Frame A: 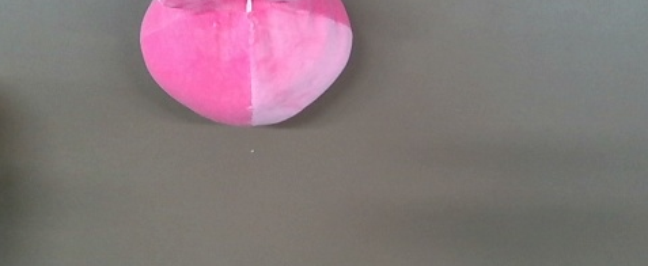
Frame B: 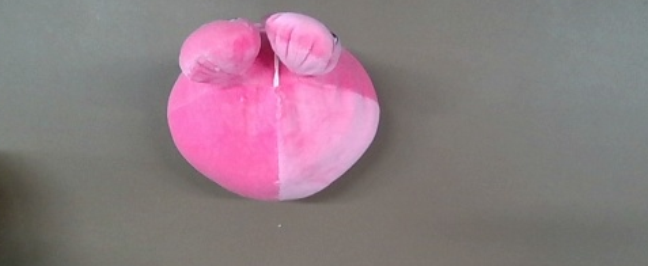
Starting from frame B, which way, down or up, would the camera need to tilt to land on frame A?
down
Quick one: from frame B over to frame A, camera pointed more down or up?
down
